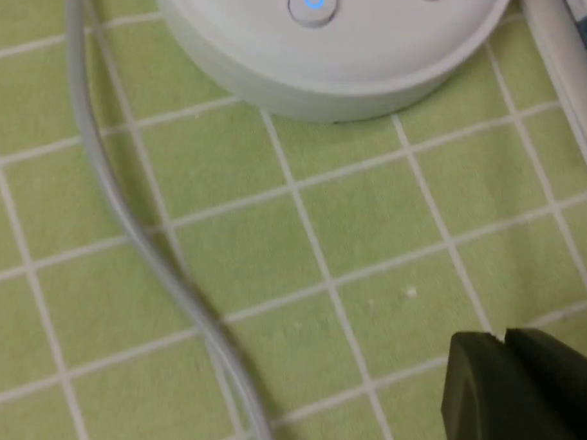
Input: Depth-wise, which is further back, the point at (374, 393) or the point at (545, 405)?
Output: point at (374, 393)
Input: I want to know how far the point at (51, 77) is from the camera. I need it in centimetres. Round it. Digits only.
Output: 22
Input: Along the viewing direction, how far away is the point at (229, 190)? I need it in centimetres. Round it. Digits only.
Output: 22
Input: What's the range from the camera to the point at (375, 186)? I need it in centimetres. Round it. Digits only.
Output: 23
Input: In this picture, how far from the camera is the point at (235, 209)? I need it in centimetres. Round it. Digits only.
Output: 22
